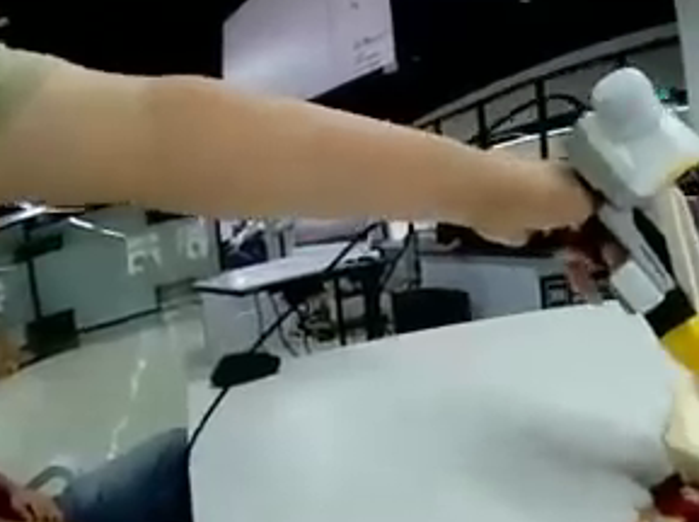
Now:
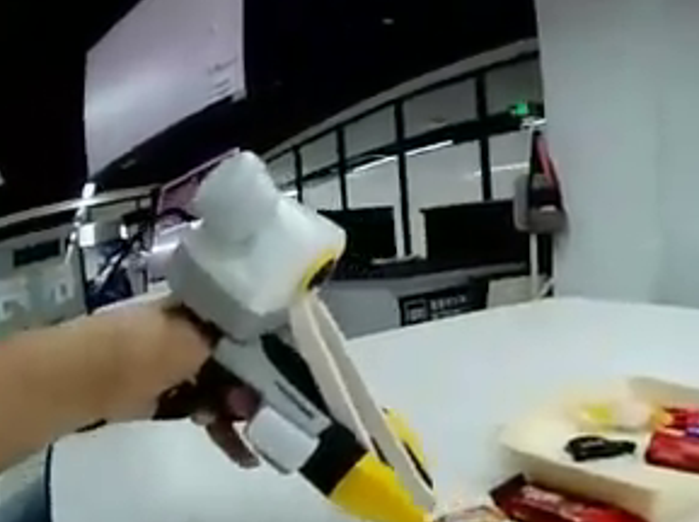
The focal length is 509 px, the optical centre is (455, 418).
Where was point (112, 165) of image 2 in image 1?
hidden
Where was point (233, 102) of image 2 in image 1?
[384, 74]
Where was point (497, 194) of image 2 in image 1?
hidden
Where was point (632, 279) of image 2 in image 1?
out of view
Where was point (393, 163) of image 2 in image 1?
[534, 141]
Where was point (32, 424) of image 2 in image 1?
moved
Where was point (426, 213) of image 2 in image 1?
hidden
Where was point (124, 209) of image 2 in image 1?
hidden
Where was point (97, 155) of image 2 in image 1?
hidden
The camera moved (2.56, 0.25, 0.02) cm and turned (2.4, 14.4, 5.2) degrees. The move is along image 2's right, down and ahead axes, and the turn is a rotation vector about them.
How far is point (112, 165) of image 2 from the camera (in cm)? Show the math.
Match in image 1: hidden, so can't triangulate
Depth ≈ 75.9 cm
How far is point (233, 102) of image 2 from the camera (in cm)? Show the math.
Match in image 1: (384, 74)
Lens distortion: too large to triangulate
Depth ≈ 59.2 cm
